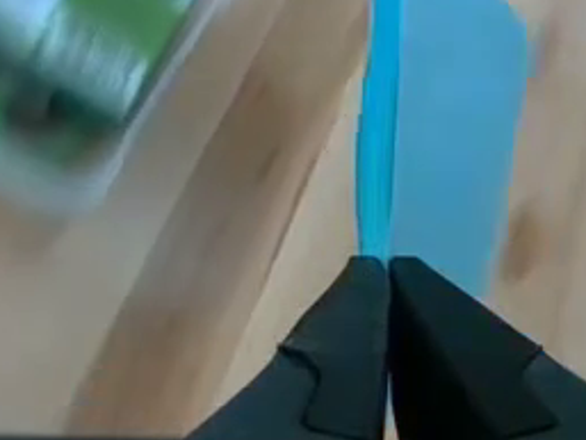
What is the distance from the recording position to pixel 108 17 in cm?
25.4

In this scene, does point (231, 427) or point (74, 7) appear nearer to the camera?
point (231, 427)

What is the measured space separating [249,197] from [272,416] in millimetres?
236

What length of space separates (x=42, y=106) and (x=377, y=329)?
218 millimetres

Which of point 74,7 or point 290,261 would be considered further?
point 290,261

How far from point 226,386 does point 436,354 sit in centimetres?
20.4

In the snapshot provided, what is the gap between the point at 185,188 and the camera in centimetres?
28.5

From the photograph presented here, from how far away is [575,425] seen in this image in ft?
0.194

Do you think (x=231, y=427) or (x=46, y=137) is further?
(x=46, y=137)

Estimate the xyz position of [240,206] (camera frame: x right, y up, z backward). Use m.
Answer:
(-0.020, 0.006, -0.293)

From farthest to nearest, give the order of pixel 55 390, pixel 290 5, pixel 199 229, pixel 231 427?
pixel 290 5 > pixel 199 229 > pixel 55 390 > pixel 231 427

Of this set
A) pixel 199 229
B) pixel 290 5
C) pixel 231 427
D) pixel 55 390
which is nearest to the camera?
pixel 231 427

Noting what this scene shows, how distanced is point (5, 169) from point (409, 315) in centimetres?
20.7

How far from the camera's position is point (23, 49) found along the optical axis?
9.54 inches

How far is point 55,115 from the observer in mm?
269

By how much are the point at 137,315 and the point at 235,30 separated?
13.0cm

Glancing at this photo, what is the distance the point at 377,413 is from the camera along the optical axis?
2.48 inches

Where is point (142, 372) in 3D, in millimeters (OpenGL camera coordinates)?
(-51, -52, -259)

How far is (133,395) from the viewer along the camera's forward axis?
0.256 meters

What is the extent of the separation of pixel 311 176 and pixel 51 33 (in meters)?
0.119

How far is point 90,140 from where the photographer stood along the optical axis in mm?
273

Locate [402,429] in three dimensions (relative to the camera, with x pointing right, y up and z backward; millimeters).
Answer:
(13, -25, -90)

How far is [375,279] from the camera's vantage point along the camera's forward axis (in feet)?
0.308
